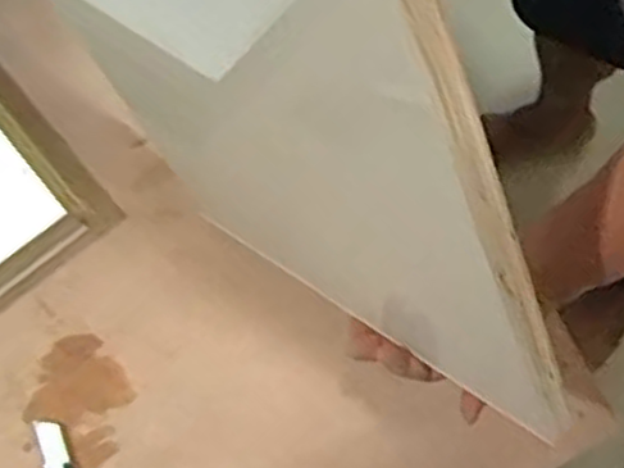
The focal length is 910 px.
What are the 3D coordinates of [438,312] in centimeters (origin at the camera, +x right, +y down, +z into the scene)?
(10.9, 6.6, 76.3)

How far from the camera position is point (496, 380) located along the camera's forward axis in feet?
2.351

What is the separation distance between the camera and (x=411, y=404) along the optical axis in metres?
0.701

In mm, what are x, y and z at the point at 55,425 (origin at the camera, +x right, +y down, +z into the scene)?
(-195, 150, 739)

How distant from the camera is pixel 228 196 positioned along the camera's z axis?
797 millimetres

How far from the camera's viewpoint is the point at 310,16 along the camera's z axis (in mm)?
798

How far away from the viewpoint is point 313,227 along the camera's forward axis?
2.612 ft

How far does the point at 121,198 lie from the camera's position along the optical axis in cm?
80.6

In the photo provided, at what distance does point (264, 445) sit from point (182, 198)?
226 mm

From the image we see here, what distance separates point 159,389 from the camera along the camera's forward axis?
0.753 meters

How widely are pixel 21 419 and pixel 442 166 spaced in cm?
39.9

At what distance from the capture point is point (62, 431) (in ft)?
2.420

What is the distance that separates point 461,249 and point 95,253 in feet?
1.005

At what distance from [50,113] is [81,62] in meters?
0.050

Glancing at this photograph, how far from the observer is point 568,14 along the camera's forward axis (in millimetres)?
778

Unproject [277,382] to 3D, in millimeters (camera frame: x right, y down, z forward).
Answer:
(-26, 121, 745)

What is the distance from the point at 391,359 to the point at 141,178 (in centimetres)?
31.3

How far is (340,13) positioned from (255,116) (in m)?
0.114
